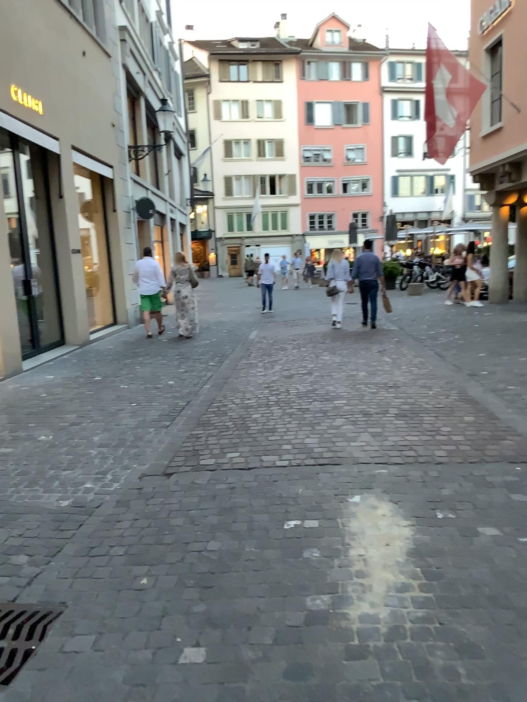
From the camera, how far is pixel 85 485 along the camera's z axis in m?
3.70

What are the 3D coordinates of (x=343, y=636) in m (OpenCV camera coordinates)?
(0.29, 1.04, 2.07)

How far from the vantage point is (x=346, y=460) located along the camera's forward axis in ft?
12.8

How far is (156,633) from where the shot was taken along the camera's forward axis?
2189 mm

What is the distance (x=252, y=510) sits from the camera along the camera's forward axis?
3.20m

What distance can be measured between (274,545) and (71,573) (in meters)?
0.94

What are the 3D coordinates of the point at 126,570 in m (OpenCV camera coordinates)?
(-0.62, 1.04, 2.66)

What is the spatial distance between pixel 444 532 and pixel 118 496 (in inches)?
74.4

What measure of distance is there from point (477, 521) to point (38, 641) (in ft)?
6.77

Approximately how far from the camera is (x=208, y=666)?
1.98 metres

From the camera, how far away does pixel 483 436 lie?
4.23 metres

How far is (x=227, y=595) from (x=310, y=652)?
50cm

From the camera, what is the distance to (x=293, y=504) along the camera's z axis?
3.23 meters

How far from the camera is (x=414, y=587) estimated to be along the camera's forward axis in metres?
2.35

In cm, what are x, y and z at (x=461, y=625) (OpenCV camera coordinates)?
(72, 102, 210)

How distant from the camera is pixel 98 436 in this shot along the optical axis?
15.5ft
